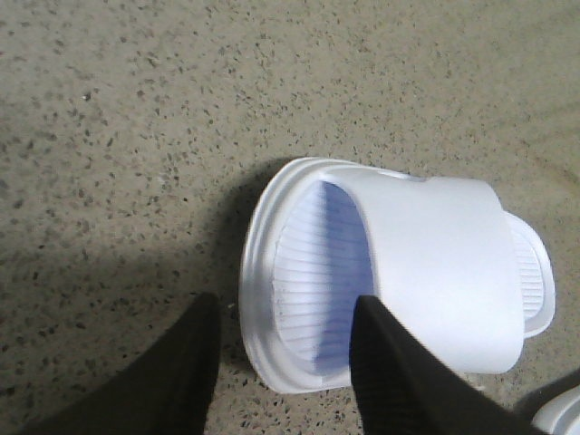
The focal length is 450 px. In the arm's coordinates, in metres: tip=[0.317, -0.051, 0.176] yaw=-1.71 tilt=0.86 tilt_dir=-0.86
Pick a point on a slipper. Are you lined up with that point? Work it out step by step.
Slipper: pixel (341, 231)
Spot straight below the gripper: (183, 320)
Offset right in the image ~ 0.052 m
Offset up in the image ~ 0.037 m
Image right, in the arm's axes = (cos(yaw), sin(yaw)) = (cos(-1.71), sin(-1.71)) = (-0.139, -0.990)
Image up, in the arm's axes = (-sin(yaw), cos(yaw)) = (0.990, -0.139)
Move = offset right * image right + offset up * image up = 0.052 * (-0.139, -0.990) + 0.037 * (0.990, -0.139) = (0.029, -0.057) m
Target = tip + move = (0.317, -0.051) + (0.029, -0.057) = (0.346, -0.108) m
Distance to move = sqrt(0.029**2 + (-0.057)**2) = 0.064 m
Lined up (within 0.02 m)? 0.064 >= 0.02, so no
